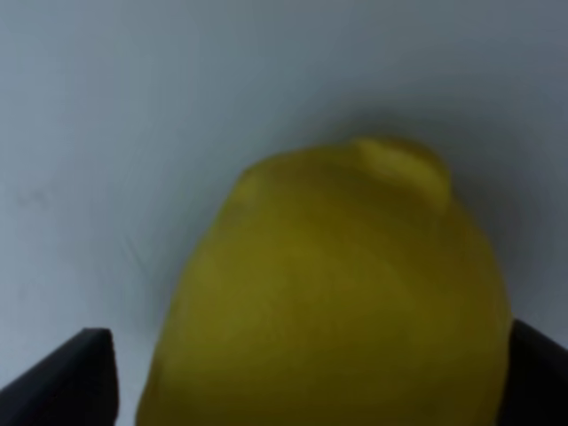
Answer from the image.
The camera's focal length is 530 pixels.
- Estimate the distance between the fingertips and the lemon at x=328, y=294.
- 37 mm
